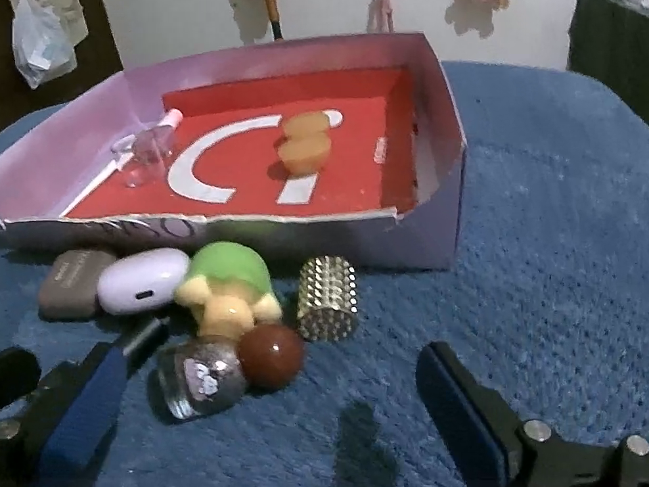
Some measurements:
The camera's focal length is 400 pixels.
The red ball is fixed in place; which horizontal direction should the brown case at 68,292 be shifted to reach it? Right
Is the width of the red ball shorter than 1.3 centimetres? Return a boolean. False
